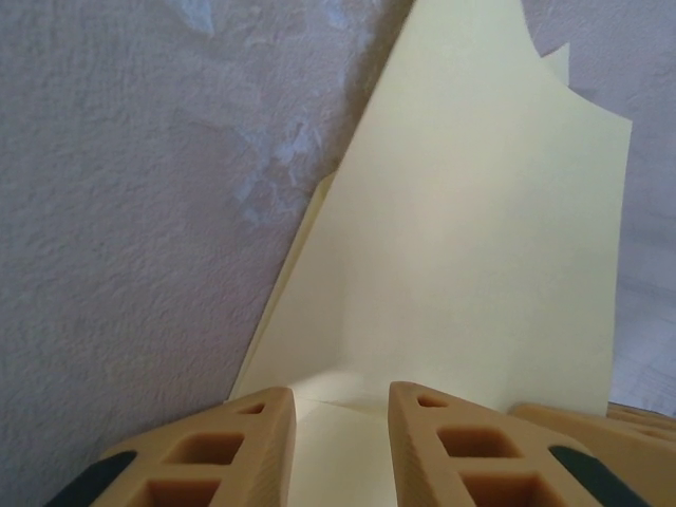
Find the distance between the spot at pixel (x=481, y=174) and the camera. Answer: The depth is 11.3 cm.
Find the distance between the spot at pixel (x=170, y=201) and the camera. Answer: The depth is 6.5 cm.
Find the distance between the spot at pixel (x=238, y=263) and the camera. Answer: The depth is 7.5 cm.
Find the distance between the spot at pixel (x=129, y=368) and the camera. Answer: The depth is 6.9 cm.
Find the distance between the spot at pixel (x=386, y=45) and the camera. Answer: The depth is 8.1 cm.
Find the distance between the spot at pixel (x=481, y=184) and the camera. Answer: The depth is 11.4 cm.
